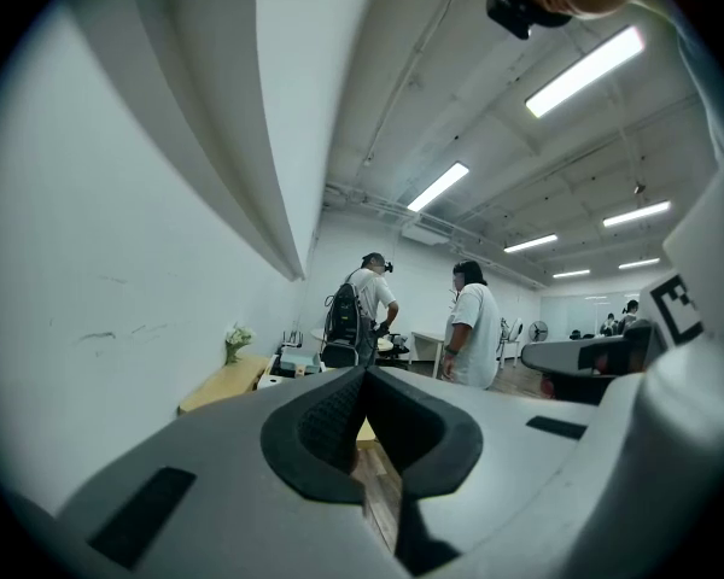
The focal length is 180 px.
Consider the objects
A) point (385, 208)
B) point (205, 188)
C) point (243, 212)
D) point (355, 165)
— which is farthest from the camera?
point (385, 208)

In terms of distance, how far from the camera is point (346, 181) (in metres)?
2.638

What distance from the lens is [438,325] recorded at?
4.078 meters

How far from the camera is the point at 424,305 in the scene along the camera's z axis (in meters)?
4.029

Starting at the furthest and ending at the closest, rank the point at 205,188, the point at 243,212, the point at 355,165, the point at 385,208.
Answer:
the point at 385,208, the point at 355,165, the point at 243,212, the point at 205,188

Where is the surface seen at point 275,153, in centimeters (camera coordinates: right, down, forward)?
(-23.3, -36.5, 39.0)

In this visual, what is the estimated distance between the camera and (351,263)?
12.126 feet

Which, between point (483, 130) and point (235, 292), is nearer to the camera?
point (235, 292)

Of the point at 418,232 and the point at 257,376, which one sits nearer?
the point at 257,376

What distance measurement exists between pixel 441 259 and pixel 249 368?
439.0cm

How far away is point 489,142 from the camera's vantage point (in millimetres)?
1632

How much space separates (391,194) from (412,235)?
1094mm

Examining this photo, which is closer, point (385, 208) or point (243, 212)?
point (243, 212)

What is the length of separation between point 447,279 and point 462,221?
4.663 feet

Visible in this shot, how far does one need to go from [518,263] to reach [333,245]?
5.175 metres

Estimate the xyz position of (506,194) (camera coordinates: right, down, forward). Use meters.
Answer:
(2.568, -1.649, 2.501)

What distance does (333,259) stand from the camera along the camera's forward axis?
11.834 ft

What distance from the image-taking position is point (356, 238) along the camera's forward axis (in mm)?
3742

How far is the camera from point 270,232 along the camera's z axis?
990 mm

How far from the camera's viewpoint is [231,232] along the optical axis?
556 mm

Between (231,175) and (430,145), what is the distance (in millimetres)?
2428

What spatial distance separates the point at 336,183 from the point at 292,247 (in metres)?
1.920

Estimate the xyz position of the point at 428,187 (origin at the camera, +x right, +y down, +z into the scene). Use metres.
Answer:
(0.904, -1.360, 2.158)
